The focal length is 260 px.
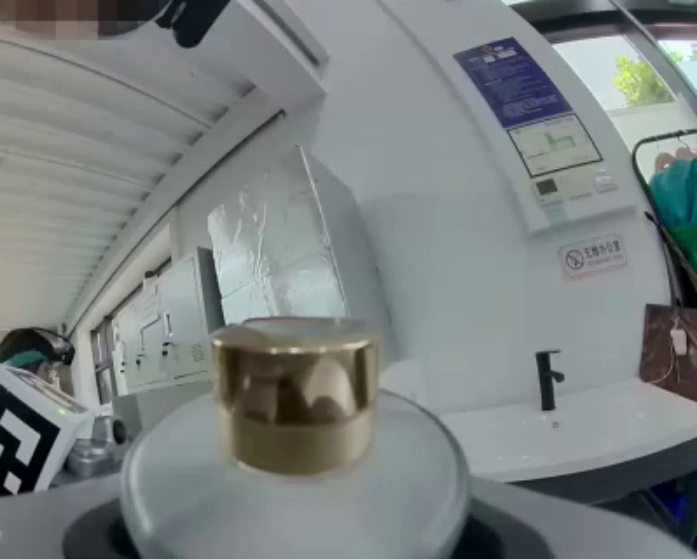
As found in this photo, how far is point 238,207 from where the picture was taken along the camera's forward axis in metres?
0.797

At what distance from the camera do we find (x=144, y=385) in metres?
0.892

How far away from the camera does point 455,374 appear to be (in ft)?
2.791

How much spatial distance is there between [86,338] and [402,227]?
12.967 feet

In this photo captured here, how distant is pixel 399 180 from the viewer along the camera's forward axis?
1047 mm

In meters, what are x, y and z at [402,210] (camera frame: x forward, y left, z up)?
(1.021, -0.205, 0.261)

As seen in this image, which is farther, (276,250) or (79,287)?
(79,287)

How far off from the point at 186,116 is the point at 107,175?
67.3 cm

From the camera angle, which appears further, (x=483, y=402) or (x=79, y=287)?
(x=79, y=287)

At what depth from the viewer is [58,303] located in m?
2.041

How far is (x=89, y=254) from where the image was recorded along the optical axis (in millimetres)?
1804

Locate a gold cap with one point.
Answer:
(296,397)

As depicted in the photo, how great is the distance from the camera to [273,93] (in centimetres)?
120.5

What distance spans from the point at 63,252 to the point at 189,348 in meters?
2.127

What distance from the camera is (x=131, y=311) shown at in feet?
3.295

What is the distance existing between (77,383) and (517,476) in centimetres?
426.8

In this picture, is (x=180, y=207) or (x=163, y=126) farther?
(x=180, y=207)

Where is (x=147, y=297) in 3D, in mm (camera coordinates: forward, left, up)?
(948, 864, -44)
